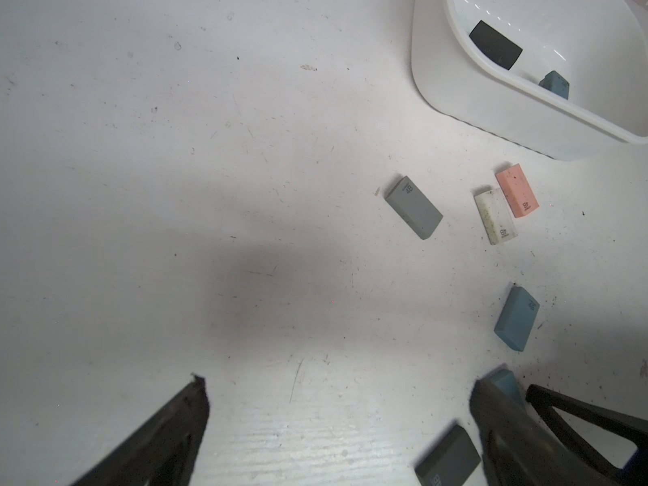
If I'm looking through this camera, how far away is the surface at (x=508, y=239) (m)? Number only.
0.232

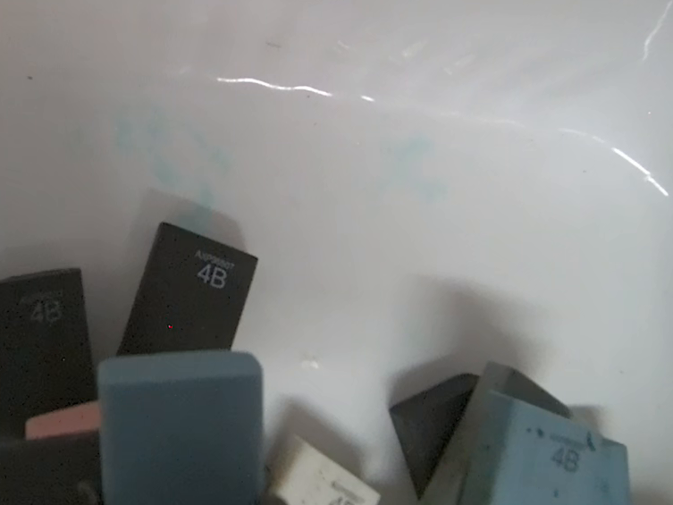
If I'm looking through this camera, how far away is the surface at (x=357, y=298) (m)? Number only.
0.169

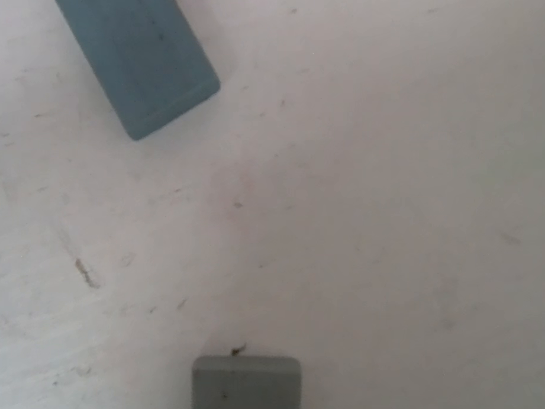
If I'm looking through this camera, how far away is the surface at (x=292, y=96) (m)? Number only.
0.102

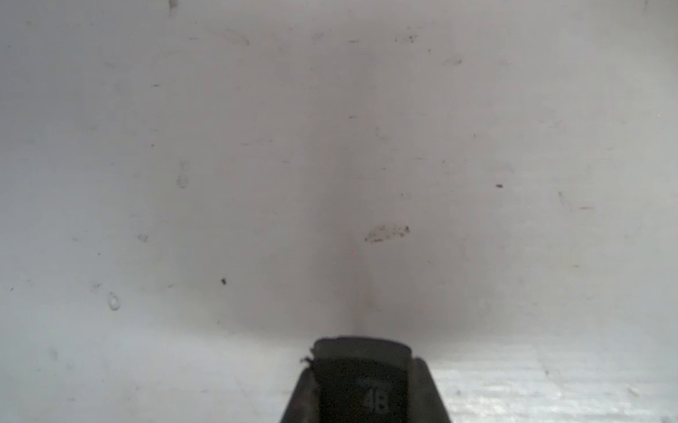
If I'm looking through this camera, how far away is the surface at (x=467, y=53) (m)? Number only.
0.101

